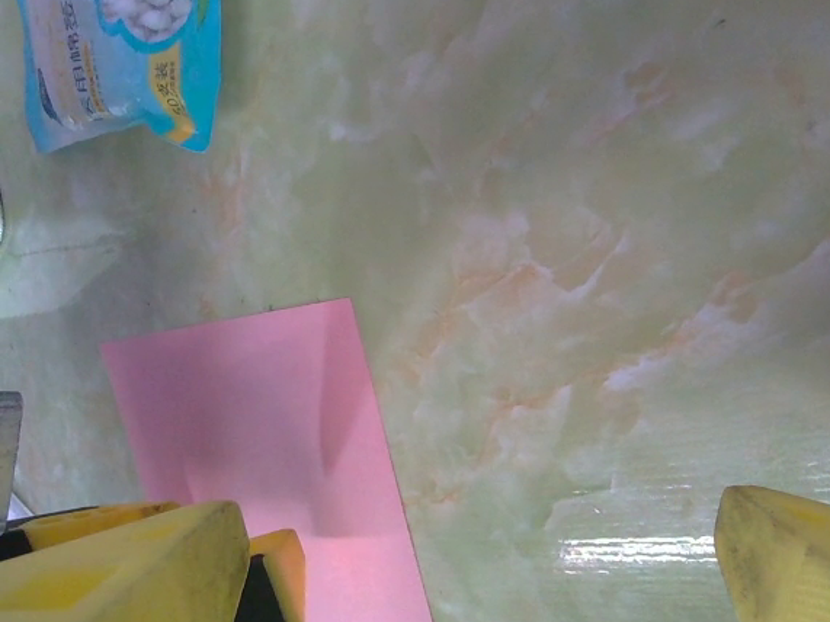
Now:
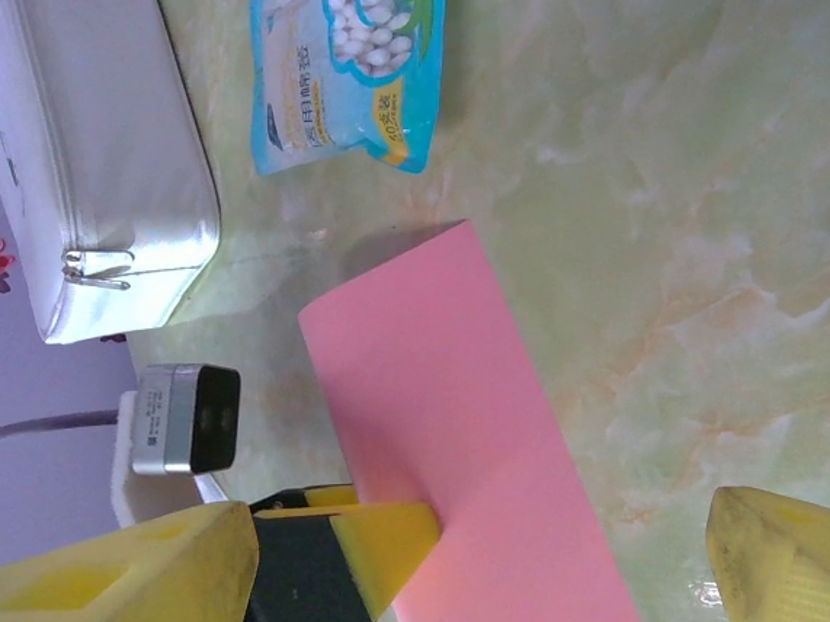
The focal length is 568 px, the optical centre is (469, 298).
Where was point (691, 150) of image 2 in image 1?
[470, 127]
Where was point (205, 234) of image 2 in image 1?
out of view
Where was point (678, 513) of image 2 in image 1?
[482, 489]
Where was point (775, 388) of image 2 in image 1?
[556, 361]
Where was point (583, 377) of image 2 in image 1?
[389, 361]
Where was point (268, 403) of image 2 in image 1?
[77, 412]
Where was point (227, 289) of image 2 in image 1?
[19, 286]
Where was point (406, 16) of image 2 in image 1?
out of view
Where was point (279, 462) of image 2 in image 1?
[95, 477]
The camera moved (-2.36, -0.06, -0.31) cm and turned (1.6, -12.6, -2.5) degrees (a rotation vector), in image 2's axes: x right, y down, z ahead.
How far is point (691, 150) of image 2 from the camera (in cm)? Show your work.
Same point in image 1: (470, 127)
Lens distortion: small
With the camera's turn undone = (470, 127) rotated by (-1.6, 12.6, 2.5) degrees = (604, 143)
Shift in x = 604 - 691 = -87 px
Pixels from centre = 604 - 469 = 135 px
Depth = (focal length · move right - pixels from centre · move ahead) / shift = (568 · (-2.36) - 135 · (-0.31)) / (-87) = (-1340.48 - (-41.85)) / (-87) = -1298.63 / (-87) = 14.9 cm
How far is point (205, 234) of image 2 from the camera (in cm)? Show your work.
Same point in image 1: out of view, so can't triangulate
Depth ≈ 38.4 cm
